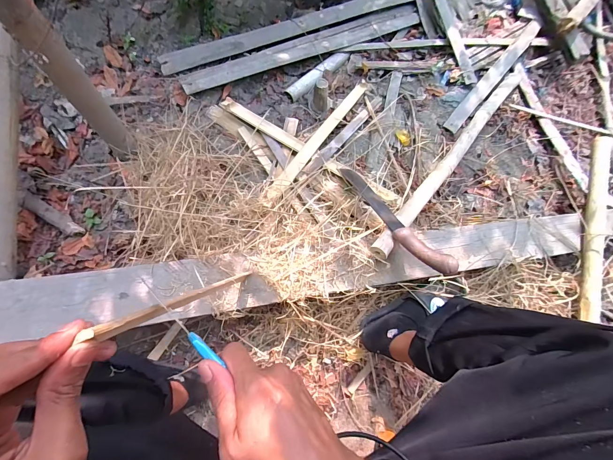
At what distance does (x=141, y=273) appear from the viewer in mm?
572

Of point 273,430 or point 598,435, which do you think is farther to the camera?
point 598,435

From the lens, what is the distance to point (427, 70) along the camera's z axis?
3.308 ft

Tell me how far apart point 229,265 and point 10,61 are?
65.2 centimetres

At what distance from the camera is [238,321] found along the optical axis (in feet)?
2.29

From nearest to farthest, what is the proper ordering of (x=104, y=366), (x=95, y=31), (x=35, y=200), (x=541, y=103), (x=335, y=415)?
(x=104, y=366)
(x=335, y=415)
(x=35, y=200)
(x=95, y=31)
(x=541, y=103)

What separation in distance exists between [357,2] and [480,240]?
0.93 meters

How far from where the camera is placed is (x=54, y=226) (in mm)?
775

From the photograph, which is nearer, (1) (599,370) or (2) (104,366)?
(1) (599,370)

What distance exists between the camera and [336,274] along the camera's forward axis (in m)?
0.62

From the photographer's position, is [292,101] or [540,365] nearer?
[540,365]

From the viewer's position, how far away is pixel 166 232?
693 mm

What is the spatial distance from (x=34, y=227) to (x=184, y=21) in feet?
2.56

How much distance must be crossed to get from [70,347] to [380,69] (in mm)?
1119

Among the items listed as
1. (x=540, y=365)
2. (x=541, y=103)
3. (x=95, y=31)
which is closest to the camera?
(x=540, y=365)

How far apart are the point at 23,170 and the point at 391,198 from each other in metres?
0.96

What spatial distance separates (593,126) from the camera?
103.7cm

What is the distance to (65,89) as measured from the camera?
610 mm

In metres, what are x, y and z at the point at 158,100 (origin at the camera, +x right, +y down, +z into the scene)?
(-0.441, -0.386, 0.908)

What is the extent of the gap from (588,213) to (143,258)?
42.94 inches

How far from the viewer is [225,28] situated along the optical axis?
1.02 meters

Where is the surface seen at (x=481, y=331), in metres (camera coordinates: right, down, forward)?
(0.269, 0.155, 0.467)

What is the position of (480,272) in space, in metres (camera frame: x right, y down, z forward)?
(0.409, 0.098, 0.711)
